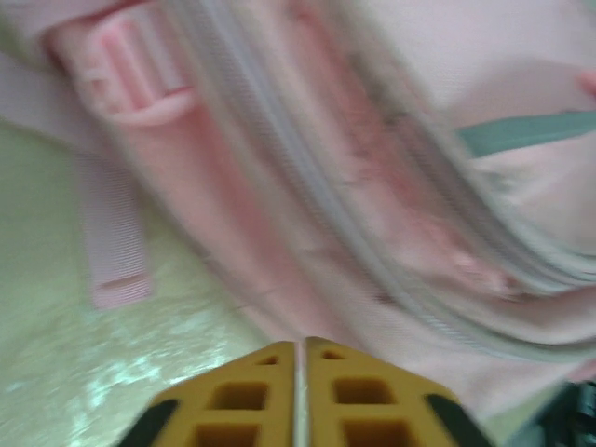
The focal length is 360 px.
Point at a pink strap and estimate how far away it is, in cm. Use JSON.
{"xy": [113, 227], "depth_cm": 16.5}
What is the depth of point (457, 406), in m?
0.06
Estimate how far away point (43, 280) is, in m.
0.15
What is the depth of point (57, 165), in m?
0.15
